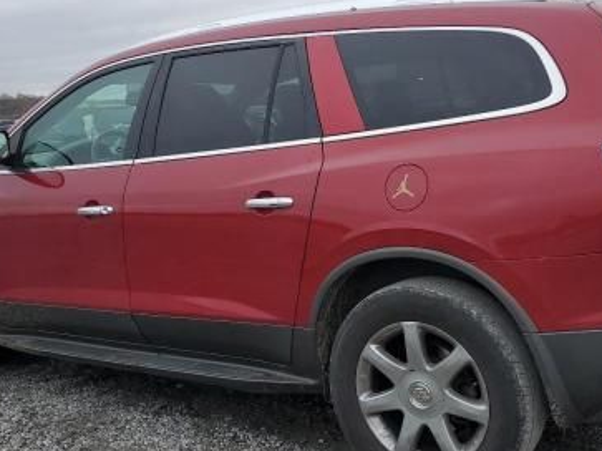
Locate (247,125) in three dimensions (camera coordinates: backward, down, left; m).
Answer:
(-3.45, -0.40, 0.21)

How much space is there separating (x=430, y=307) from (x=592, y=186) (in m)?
0.66

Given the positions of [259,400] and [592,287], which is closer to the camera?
[592,287]

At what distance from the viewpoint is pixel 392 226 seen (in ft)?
9.50

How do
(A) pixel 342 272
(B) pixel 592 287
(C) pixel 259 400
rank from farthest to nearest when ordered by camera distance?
(C) pixel 259 400 → (A) pixel 342 272 → (B) pixel 592 287

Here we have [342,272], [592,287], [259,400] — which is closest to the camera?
[592,287]

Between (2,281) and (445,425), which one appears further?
(2,281)

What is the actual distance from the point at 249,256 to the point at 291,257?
20 cm

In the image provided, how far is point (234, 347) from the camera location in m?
3.48

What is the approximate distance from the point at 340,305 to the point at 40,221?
1663 millimetres

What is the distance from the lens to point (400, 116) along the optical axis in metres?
3.03

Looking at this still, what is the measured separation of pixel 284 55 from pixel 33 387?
2.33 m

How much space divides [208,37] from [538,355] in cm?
199

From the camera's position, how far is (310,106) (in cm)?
328

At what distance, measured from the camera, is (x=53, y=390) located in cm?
451

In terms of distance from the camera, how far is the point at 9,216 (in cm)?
428

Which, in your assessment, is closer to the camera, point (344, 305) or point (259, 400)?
point (344, 305)

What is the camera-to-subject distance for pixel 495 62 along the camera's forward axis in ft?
9.52

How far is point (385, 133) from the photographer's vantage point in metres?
3.02

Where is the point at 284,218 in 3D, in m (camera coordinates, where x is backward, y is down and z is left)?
(-3.19, -0.03, 0.06)

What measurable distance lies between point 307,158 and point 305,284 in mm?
468

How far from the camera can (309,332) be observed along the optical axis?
3223 millimetres

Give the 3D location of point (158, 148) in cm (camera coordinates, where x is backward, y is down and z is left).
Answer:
(-374, -33, 61)
